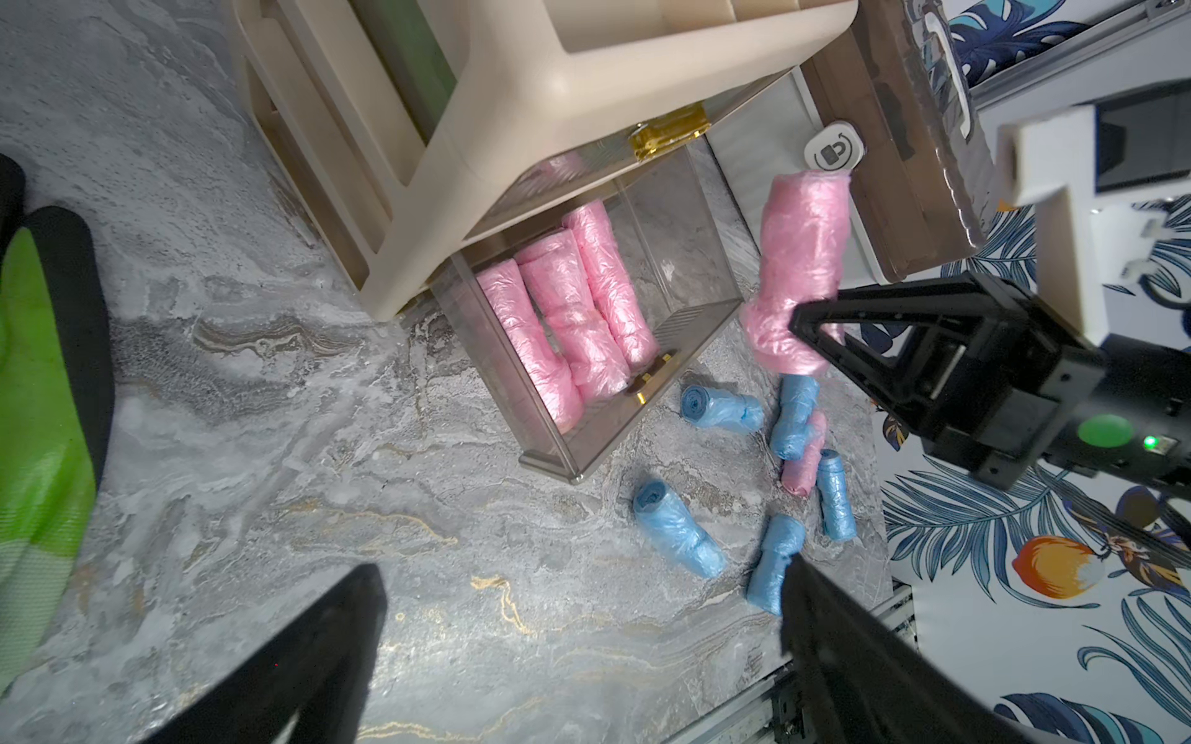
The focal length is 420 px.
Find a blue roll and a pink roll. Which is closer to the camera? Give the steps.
Blue roll: pixel (680, 538), depth ≈ 38.4 cm
Pink roll: pixel (502, 285), depth ≈ 23.6 cm
Comparison: 23.6 < 38.4
Closer to the camera: pink roll
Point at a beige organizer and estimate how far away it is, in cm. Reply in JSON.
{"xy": [602, 81], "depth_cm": 9.8}
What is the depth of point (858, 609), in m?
0.079
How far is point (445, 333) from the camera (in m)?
0.322
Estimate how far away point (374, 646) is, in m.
0.094
